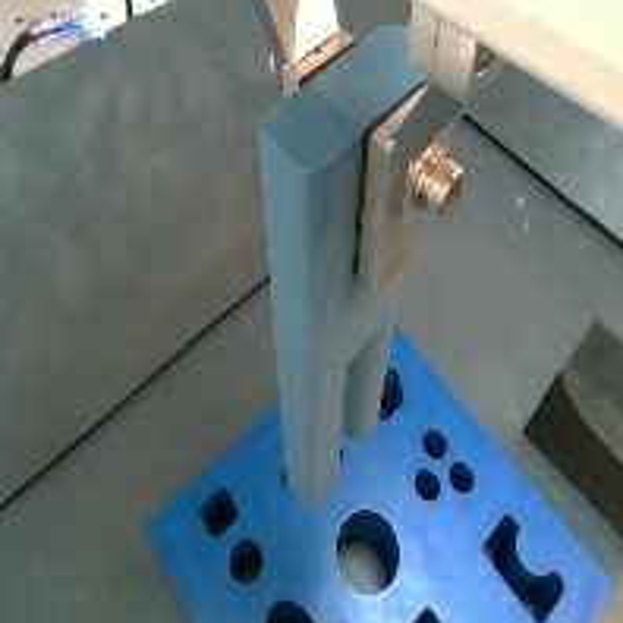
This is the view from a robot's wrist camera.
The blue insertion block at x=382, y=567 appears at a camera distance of 37cm.
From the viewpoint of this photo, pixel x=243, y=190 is 48cm away.
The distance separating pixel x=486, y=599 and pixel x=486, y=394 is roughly 16cm.
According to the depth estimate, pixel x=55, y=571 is 37cm from the camera.
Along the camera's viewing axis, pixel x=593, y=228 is 55cm out.
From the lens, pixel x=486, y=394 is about 45cm away.
